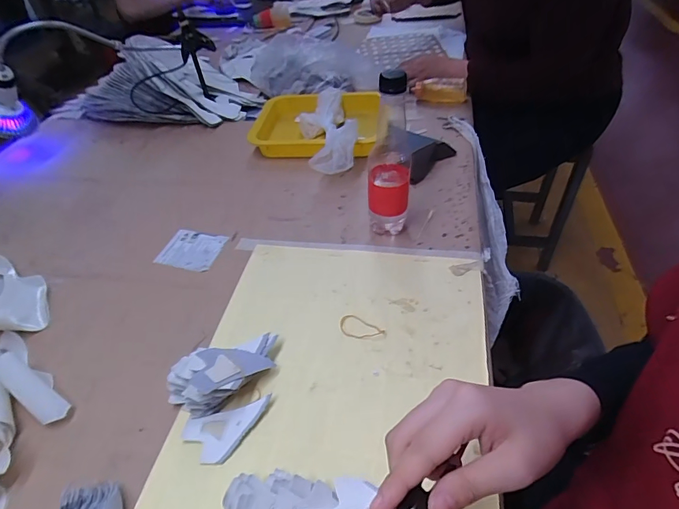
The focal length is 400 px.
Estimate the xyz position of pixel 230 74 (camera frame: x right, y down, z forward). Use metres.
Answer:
(-0.286, -0.475, 1.064)

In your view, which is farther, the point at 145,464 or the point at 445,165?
the point at 445,165

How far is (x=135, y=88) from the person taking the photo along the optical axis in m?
0.829

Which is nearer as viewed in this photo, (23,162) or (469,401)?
(469,401)

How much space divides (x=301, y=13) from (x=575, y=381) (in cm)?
157.6

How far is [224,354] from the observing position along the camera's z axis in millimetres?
417

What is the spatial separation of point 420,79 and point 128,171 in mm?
667

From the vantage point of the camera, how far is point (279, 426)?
1.313ft

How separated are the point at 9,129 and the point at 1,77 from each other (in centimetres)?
10.0

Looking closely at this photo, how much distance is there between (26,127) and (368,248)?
2.195 ft

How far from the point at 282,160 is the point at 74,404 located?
48.7cm

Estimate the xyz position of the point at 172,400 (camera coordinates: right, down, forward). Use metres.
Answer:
(-0.173, 0.151, 0.418)

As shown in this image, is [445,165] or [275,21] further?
[275,21]

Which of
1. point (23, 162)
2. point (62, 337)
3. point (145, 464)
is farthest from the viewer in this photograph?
point (23, 162)

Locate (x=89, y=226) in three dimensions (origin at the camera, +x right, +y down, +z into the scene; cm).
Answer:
(-41.2, -4.6, 66.6)

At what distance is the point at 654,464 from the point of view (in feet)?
0.811

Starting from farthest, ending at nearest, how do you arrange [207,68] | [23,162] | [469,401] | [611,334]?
[611,334]
[207,68]
[23,162]
[469,401]

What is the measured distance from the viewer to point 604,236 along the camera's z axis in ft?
5.203

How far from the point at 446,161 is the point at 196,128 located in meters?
0.512

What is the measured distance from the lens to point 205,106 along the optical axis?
2.837 feet

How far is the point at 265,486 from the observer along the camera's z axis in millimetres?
342

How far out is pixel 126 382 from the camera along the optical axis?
1.468 feet

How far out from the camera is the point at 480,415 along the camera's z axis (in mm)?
237
